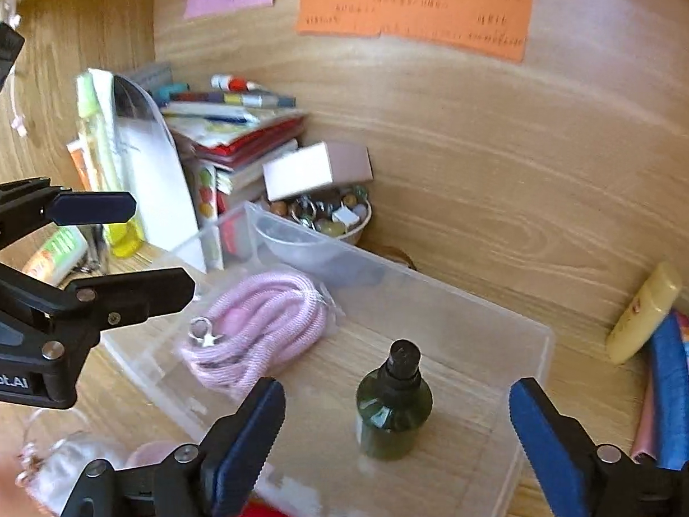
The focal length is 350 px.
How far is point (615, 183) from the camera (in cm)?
23.3
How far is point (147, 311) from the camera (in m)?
0.099
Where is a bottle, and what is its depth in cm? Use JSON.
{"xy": [394, 403], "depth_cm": 16.4}
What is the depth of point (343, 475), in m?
0.195
